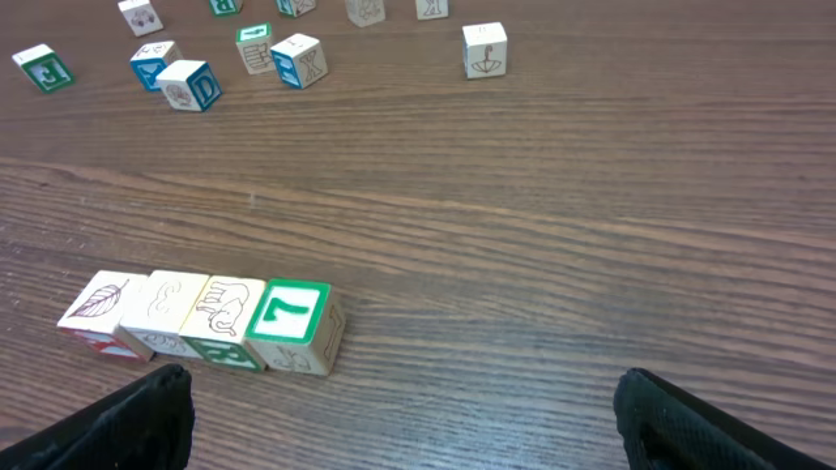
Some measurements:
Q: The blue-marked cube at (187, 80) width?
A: ~4.1 cm
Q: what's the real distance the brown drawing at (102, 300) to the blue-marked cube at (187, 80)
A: ~20.6 cm
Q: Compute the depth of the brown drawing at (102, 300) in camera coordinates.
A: ~19.1 cm
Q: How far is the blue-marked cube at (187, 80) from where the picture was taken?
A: ~32.8 cm
